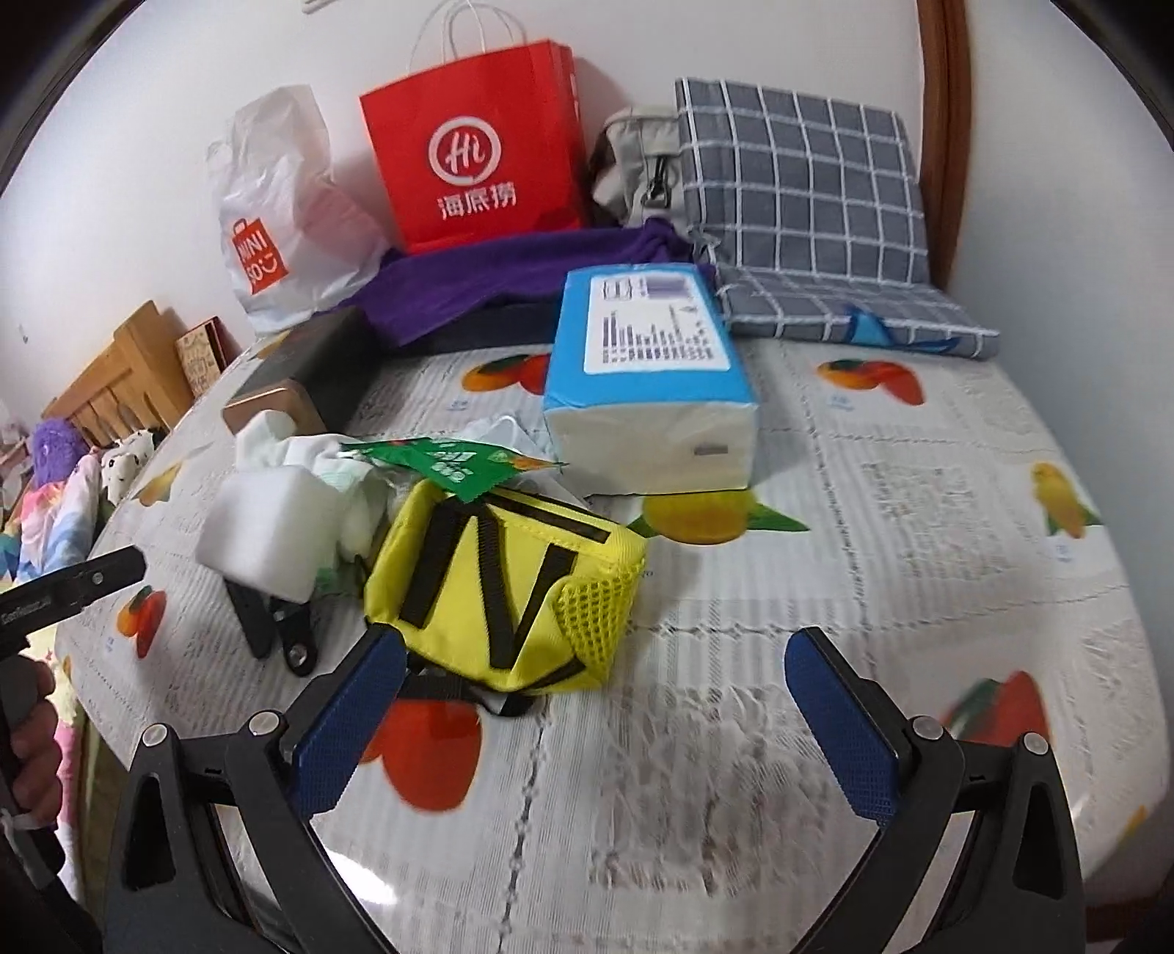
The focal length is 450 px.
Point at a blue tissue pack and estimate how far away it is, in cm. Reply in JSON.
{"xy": [646, 381], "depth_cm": 18.1}
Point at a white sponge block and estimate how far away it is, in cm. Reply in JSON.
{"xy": [267, 528], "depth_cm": 13.8}
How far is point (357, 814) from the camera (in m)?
0.122
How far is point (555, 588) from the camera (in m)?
0.145
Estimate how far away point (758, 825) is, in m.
0.112
